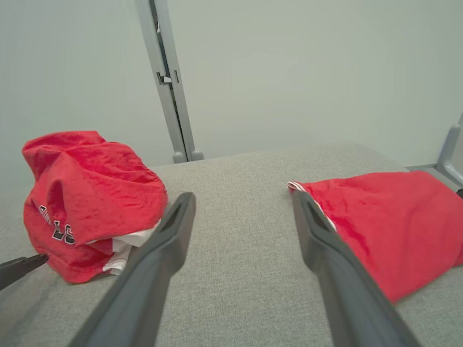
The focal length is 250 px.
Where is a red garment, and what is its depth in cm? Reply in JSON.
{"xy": [96, 200], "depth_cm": 26.7}
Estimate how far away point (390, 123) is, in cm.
85.8
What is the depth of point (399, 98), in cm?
80.9
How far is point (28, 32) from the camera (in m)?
0.634
